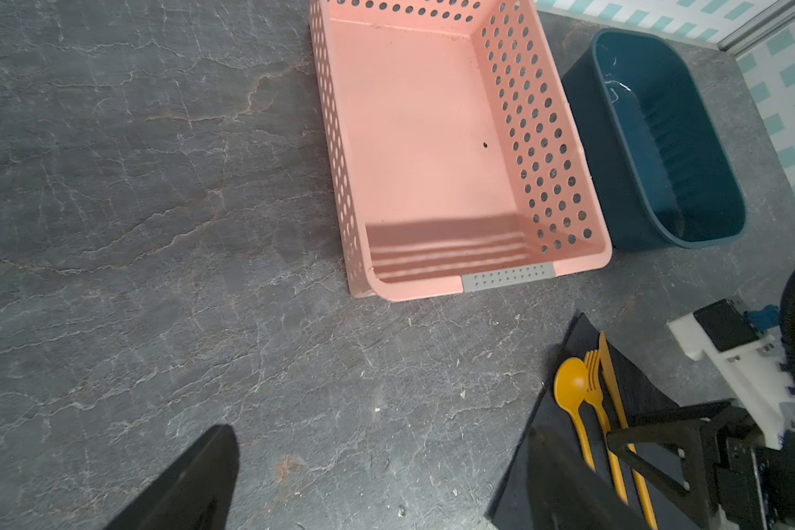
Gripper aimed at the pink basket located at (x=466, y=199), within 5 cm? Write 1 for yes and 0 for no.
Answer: 0
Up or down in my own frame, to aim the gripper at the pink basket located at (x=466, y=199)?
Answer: down
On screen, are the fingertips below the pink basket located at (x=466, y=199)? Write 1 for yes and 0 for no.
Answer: 1
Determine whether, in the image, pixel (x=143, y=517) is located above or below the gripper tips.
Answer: below
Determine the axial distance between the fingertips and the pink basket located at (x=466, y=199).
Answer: 27.3 cm
